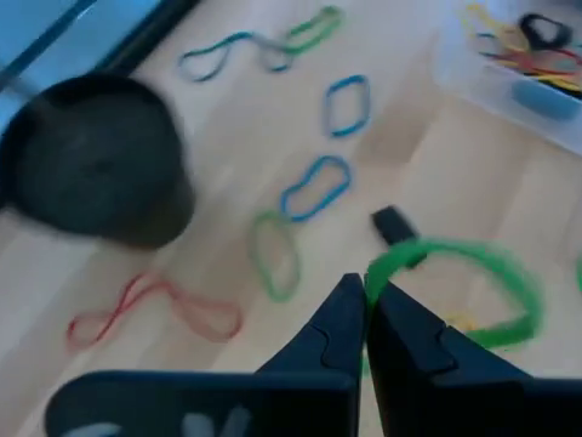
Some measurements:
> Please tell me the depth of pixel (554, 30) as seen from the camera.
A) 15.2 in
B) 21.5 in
A)
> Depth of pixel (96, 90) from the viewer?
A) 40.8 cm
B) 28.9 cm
B)
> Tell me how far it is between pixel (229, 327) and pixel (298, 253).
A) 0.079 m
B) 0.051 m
A)
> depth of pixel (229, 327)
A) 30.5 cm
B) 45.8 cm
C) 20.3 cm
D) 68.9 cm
A)
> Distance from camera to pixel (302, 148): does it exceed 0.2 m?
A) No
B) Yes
B)
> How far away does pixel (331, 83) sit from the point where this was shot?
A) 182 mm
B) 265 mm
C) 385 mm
C)
